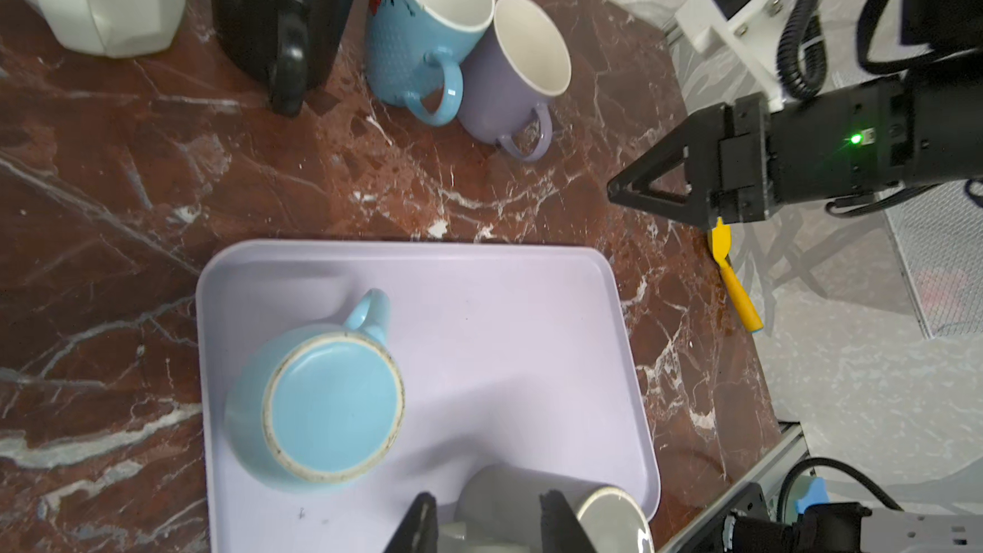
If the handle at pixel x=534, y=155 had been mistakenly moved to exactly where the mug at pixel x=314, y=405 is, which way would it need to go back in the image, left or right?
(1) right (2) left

1

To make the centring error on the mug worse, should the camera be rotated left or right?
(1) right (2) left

1

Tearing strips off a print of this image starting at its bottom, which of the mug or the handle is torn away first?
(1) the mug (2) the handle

1

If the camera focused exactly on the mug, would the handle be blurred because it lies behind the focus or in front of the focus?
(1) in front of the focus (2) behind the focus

2

